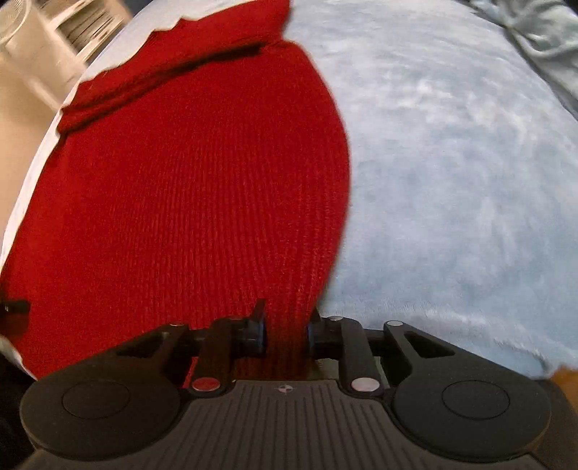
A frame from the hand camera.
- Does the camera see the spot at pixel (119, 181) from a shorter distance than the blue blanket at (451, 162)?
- No
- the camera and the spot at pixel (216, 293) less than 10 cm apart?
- No
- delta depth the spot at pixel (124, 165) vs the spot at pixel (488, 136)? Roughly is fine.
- Around 8 cm
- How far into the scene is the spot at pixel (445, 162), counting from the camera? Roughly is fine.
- Around 18 cm
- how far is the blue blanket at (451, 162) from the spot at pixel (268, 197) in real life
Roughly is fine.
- Around 15 cm
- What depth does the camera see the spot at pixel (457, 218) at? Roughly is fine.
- Around 17 cm
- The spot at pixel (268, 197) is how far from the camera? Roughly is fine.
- Around 20 cm
